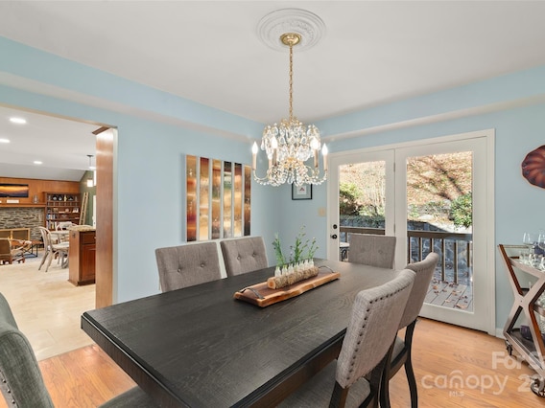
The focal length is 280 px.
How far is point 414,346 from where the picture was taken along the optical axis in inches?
102

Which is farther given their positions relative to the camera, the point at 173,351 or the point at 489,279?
the point at 489,279

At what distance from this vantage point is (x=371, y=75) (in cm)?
252

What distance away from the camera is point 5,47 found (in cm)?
209

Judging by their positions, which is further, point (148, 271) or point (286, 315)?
point (148, 271)

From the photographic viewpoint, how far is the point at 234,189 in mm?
3994

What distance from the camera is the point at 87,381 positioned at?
2.21 m

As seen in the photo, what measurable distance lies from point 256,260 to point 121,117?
199cm

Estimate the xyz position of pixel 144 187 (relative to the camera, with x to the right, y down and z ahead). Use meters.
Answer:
(-1.37, -0.18, 3.10)

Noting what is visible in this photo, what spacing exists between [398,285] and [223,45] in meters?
2.00

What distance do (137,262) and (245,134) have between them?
2023 mm

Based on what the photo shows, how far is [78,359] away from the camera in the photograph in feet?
8.28

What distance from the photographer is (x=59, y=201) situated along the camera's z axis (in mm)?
9825

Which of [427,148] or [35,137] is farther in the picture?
[35,137]

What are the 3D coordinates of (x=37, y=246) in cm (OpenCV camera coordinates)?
(-730, 133, 918)

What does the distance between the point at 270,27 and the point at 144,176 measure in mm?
2028

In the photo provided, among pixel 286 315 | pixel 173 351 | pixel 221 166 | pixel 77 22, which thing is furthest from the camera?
pixel 221 166

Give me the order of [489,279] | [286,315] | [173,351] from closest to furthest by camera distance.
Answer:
[173,351] → [286,315] → [489,279]

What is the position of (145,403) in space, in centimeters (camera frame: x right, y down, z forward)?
(-52, 82, 119)

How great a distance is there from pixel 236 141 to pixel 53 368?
306cm

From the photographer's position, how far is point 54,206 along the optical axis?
31.8 ft

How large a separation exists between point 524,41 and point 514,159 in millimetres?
1095

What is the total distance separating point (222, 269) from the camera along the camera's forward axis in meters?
3.83
